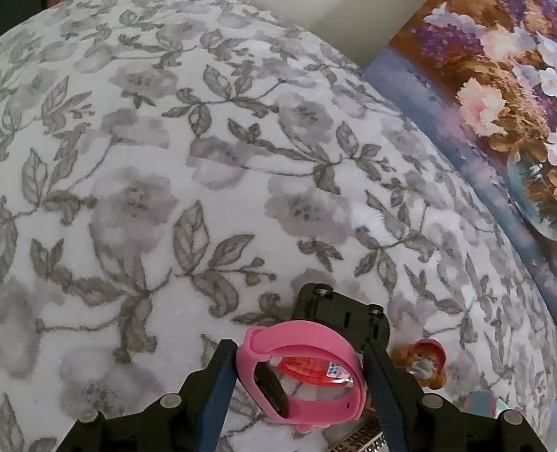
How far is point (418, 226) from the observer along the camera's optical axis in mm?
272

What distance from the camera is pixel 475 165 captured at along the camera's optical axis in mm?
341

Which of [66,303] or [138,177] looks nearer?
[66,303]

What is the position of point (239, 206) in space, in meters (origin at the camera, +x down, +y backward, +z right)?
(-0.015, -0.209, -0.028)

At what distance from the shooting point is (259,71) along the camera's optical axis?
295 millimetres

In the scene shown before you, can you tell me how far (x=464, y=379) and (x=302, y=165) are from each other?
0.26 metres

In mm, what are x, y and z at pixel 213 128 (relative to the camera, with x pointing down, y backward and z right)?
(-85, -235, -56)

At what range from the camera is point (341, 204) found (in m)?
0.24

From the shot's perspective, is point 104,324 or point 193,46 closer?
point 104,324

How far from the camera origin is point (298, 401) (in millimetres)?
123

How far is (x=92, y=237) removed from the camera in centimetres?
16.4

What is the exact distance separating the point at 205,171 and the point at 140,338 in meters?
0.12

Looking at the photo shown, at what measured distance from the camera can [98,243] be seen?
0.16 meters

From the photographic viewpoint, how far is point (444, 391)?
0.658ft

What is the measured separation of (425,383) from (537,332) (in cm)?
34.0

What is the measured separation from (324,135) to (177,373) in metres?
0.25

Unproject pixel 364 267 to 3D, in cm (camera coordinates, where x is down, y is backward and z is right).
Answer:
(3.3, -22.6, 7.0)

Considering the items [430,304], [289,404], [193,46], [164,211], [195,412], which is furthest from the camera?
[193,46]

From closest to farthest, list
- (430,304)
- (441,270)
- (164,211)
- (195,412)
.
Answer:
(195,412)
(164,211)
(430,304)
(441,270)

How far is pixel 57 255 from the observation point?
0.15 m

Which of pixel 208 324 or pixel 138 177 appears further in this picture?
pixel 138 177

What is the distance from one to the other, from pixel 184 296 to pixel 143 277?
29mm

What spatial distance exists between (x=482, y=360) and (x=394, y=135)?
28.7 centimetres
